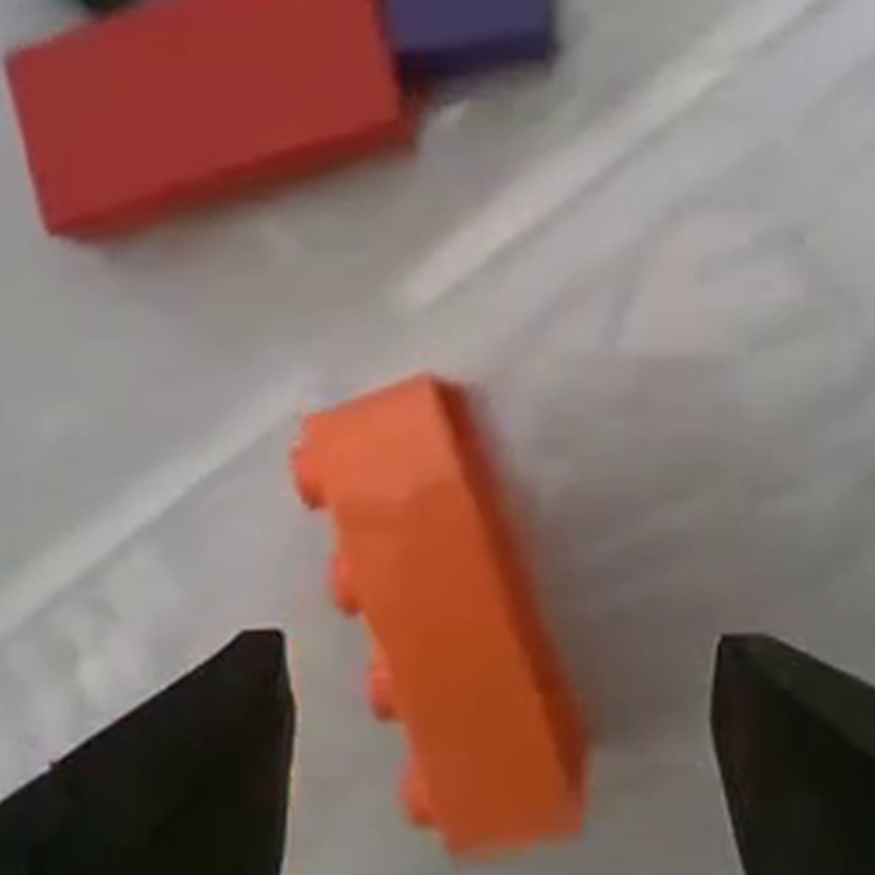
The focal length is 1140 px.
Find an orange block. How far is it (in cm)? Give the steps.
Pixel: (393, 467)
Edge pixels: (367, 397), (521, 843)
Size in pixels = sqrt((521 - 367)^2 + (843 - 397)^2) = 472 px
Real size: about 6.4 cm
Depth = focal length * real size / size in pixels = 1140 * 6.4 / 472 = 15.5 cm
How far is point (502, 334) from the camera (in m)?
0.182
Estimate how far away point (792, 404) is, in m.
0.173
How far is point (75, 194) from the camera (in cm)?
17.9
